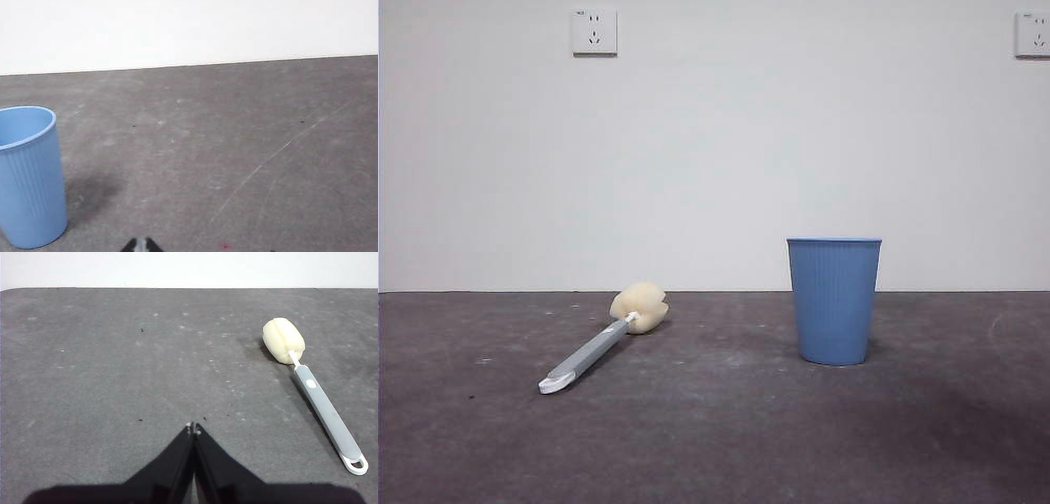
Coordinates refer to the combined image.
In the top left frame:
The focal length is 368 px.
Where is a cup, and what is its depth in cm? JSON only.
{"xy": [17, 177], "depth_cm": 26.6}
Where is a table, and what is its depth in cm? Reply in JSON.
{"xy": [266, 186], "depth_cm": 36.3}
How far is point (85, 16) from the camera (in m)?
0.723
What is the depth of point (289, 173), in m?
0.376
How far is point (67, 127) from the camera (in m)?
0.547
